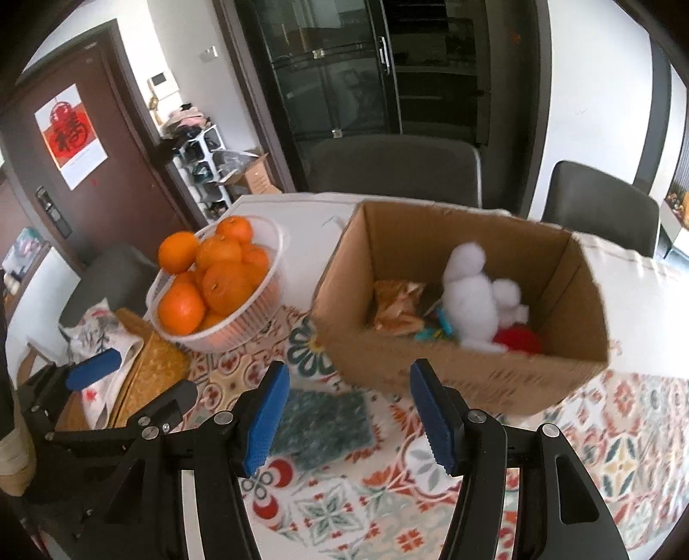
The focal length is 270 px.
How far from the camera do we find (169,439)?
0.233ft

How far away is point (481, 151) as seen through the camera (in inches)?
47.73

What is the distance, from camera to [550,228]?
0.20 meters

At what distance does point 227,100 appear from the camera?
1.15 m

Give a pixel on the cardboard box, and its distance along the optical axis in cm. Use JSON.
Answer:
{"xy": [473, 377], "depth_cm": 17.5}

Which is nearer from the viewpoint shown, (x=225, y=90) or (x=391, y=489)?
(x=391, y=489)

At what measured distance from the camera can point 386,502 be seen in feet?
0.70

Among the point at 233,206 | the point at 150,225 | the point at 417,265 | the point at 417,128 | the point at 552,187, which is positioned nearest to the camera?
the point at 417,265

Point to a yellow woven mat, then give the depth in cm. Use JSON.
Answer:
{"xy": [150, 366], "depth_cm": 28.6}

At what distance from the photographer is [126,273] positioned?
22.72 inches

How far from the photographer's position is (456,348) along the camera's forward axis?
15.1cm

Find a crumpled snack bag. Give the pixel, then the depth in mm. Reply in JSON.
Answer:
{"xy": [396, 306], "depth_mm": 298}

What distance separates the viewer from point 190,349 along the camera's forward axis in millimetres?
377

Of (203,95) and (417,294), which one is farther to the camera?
(203,95)

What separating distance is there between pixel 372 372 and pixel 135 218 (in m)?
1.94

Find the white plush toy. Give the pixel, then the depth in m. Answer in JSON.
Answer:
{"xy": [469, 297], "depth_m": 0.241}

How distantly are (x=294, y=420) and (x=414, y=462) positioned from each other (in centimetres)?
13.7

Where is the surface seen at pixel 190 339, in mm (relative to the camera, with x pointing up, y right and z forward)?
(-55, -202, 295)

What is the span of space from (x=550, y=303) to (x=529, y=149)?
1174 millimetres

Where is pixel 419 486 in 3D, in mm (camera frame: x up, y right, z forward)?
(-198, 74, 219)

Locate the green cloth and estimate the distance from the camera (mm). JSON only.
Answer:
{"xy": [323, 422], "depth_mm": 256}

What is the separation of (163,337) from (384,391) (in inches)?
12.10
